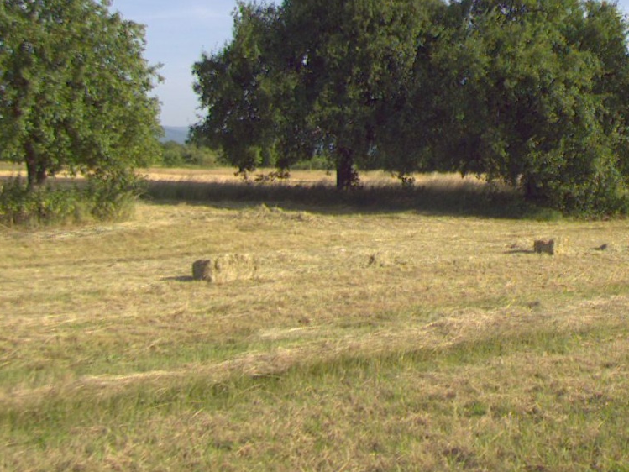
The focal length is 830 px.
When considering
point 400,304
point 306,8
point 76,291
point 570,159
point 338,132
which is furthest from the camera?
point 306,8

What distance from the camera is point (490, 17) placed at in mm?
31445

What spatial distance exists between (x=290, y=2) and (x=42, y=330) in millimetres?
31341

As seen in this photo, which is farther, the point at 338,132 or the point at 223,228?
the point at 338,132

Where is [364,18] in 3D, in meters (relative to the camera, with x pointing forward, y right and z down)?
(32.68, 2.03, -8.30)

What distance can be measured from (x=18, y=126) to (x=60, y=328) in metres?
8.93

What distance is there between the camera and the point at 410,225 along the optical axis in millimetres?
25300

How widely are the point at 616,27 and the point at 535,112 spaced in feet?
16.4

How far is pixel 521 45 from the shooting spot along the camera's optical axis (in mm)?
29703

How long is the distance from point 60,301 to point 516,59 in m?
22.9

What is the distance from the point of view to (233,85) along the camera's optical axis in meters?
36.0

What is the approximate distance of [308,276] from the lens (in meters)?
13.3

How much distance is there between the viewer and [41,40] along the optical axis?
59.5ft

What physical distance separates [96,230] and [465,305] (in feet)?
35.7

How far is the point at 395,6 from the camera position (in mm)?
33419

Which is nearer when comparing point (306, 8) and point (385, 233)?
point (385, 233)

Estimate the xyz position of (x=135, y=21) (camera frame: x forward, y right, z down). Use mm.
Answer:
(20233, -4197, -4923)

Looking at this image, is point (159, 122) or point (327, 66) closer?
point (159, 122)

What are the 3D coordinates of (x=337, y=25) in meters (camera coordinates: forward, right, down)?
(35.39, 1.00, -8.66)

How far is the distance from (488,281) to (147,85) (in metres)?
10.6

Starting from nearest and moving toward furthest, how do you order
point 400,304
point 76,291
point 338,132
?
point 400,304 < point 76,291 < point 338,132

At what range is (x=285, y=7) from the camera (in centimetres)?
3866

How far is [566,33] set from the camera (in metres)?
31.8
